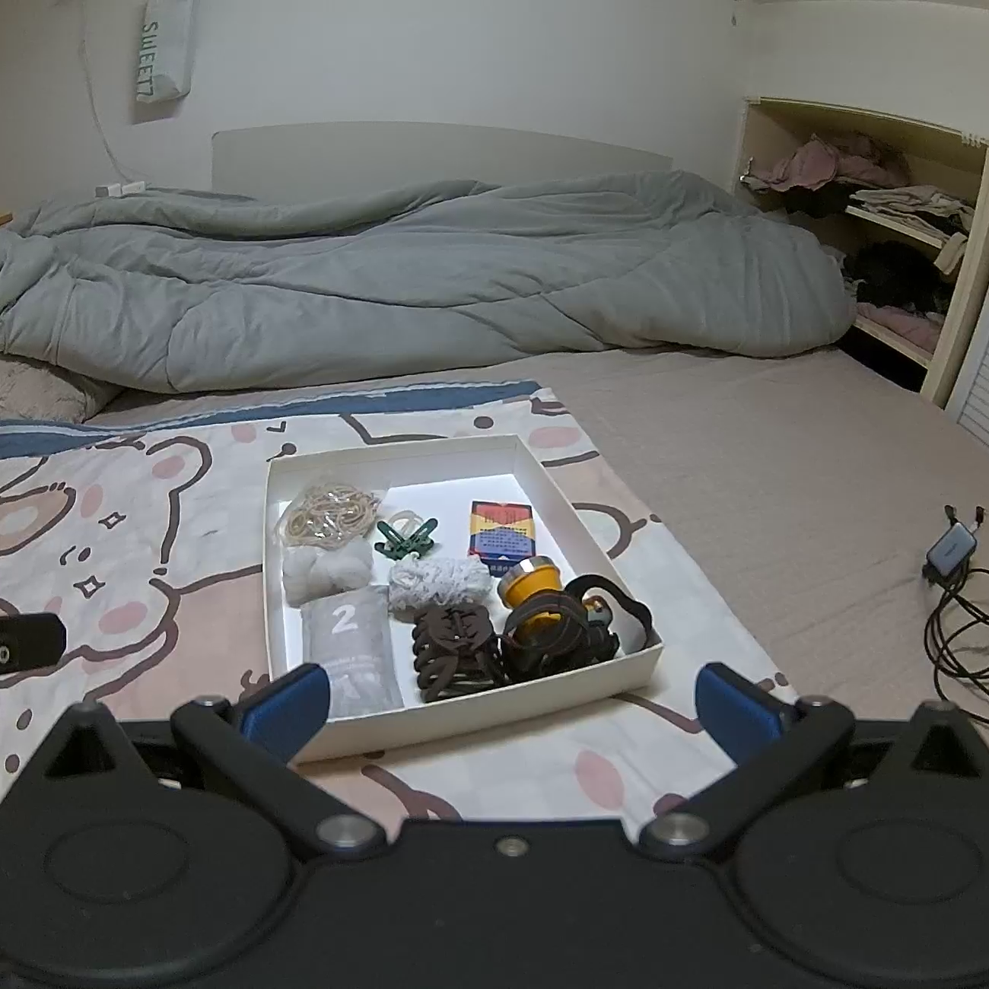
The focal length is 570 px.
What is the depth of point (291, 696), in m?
0.10
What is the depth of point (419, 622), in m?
0.44
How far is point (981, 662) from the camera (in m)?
0.45
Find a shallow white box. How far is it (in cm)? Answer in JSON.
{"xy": [582, 679], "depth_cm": 38.1}
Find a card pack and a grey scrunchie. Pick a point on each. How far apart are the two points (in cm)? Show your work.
Card pack: at (500, 529), depth ≈ 53.5 cm
Grey scrunchie: at (437, 583), depth ≈ 44.1 cm
Gap in the image plane ≈ 6.2 cm
Depth gap = 53.5 - 44.1 = 9.4 cm
Straight-line distance = sqrt(gap in the image plane^2 + depth gap^2) = sqrt(6.2^2 + 9.4^2) = 11.3 cm
